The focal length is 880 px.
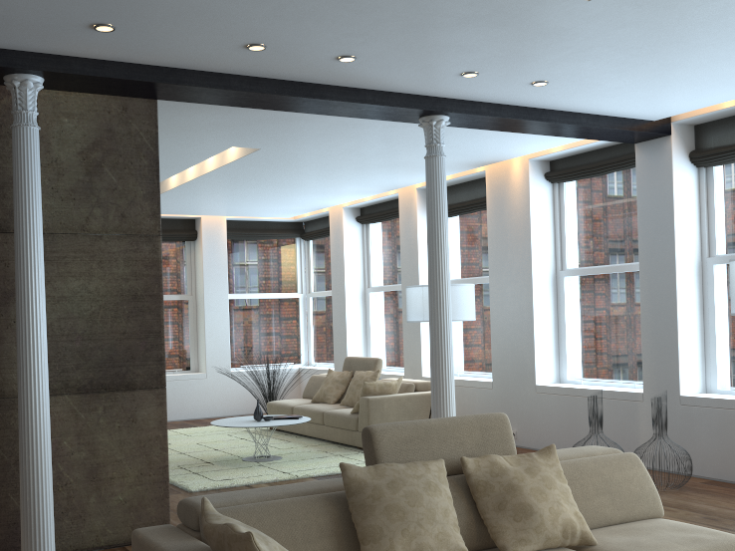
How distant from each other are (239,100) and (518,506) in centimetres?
336

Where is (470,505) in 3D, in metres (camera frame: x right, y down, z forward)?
(0.45, 1.02, 3.89)

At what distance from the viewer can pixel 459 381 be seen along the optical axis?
10247 millimetres

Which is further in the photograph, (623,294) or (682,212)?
(623,294)

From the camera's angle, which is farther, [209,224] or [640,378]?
[209,224]

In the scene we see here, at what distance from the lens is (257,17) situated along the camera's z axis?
464cm

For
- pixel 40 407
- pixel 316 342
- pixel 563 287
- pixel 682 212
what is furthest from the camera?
pixel 316 342

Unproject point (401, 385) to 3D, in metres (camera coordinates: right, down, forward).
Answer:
(0.38, 1.22, 9.79)

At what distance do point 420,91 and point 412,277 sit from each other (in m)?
4.96

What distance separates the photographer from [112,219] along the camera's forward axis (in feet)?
18.4

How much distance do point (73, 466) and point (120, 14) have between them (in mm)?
2740

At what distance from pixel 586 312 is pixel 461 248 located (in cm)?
221

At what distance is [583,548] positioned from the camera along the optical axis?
12.7 feet

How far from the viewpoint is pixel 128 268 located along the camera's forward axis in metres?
5.66

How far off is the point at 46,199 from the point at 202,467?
12.4 feet

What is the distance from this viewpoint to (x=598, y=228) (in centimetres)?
894

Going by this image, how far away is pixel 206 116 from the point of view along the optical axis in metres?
6.75

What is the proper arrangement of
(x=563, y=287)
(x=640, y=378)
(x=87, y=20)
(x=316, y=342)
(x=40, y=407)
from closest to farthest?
1. (x=87, y=20)
2. (x=40, y=407)
3. (x=640, y=378)
4. (x=563, y=287)
5. (x=316, y=342)

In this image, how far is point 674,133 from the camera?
7.75 m

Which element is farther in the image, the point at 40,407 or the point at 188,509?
the point at 40,407

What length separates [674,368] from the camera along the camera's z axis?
7673 millimetres

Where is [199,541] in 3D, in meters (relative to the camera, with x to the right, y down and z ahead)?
(-0.64, 1.01, 3.29)

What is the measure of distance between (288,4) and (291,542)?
8.61 feet
